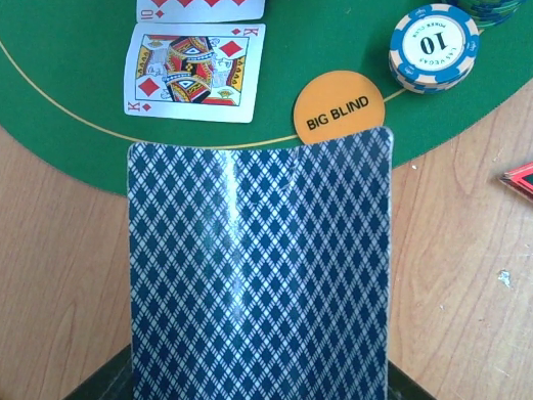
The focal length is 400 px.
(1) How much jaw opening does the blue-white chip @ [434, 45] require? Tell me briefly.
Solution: Approximately 3.9 cm.
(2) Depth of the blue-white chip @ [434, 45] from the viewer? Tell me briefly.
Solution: The depth is 19.1 cm.
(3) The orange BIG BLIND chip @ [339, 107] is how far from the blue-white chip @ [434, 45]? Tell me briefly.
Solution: I'd say 5.3 cm.
